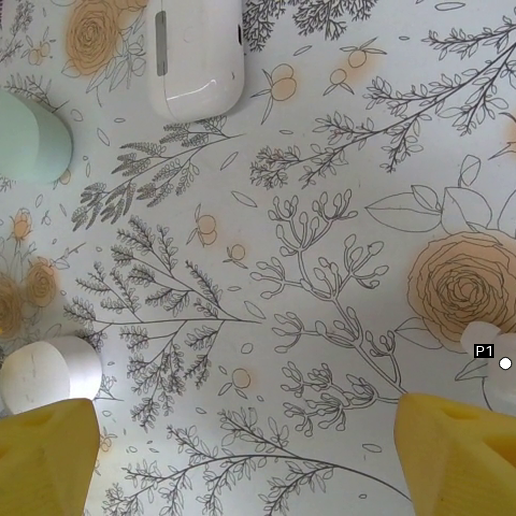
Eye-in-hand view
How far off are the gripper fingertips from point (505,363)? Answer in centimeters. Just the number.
9.2

